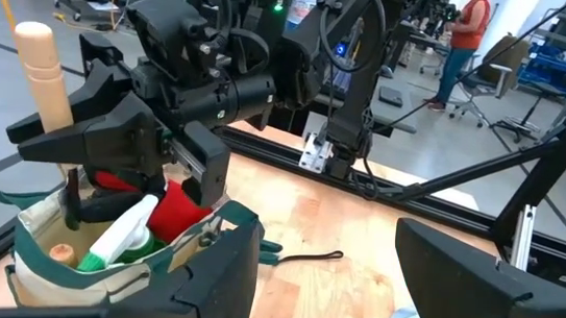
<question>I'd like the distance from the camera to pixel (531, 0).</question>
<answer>181.4 in, roughly.</answer>
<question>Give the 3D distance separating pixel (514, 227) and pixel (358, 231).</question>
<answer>Approximately 12.8 in.</answer>
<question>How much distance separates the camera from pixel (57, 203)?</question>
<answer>That's 11.8 in.</answer>
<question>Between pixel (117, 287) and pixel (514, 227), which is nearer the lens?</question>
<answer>Pixel (117, 287), it seems.</answer>
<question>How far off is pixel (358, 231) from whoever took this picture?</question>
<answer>Looks like 23.4 in.</answer>
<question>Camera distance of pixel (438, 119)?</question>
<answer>I'd say 155.6 in.</answer>
